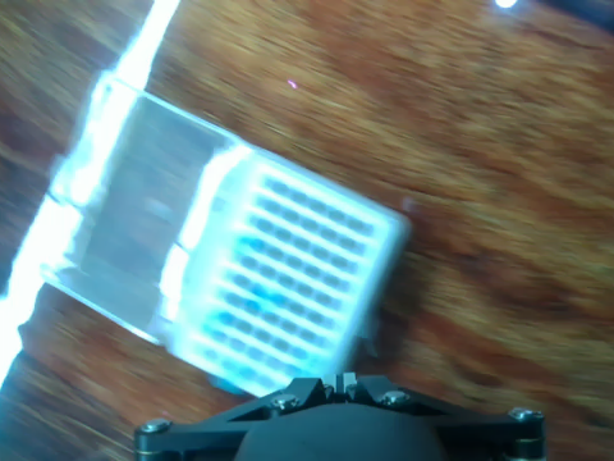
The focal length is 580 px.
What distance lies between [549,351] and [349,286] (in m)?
0.14

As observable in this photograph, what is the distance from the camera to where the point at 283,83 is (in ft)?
1.15

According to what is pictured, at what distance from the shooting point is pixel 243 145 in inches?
14.01

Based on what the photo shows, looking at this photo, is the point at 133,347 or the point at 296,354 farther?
the point at 133,347

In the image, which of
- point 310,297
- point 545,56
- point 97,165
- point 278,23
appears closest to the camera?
point 310,297

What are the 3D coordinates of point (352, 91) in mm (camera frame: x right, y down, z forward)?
(27, -83, 344)

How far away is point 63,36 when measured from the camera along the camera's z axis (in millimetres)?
367

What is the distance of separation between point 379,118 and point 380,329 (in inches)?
5.05

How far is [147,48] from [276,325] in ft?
0.62

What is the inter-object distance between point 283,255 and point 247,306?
3.3cm

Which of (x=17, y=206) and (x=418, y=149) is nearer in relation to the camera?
(x=418, y=149)

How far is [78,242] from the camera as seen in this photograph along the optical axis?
1.233 feet

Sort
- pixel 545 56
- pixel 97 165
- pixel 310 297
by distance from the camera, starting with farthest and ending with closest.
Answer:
1. pixel 97 165
2. pixel 545 56
3. pixel 310 297

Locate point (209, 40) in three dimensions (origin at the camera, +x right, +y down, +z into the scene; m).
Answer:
(-0.059, -0.115, 0.354)

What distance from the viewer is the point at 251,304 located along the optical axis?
1.002 ft

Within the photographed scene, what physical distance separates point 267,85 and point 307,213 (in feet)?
0.32

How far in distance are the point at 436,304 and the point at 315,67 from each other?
0.526 feet

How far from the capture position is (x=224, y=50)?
35.3 cm

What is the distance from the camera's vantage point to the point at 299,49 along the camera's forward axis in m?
0.35

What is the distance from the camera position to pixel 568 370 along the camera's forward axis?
0.34m

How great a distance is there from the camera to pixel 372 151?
0.34 meters

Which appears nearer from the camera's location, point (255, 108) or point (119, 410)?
point (255, 108)

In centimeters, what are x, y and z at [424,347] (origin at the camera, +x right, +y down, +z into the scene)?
(7.2, 7.2, 35.0)
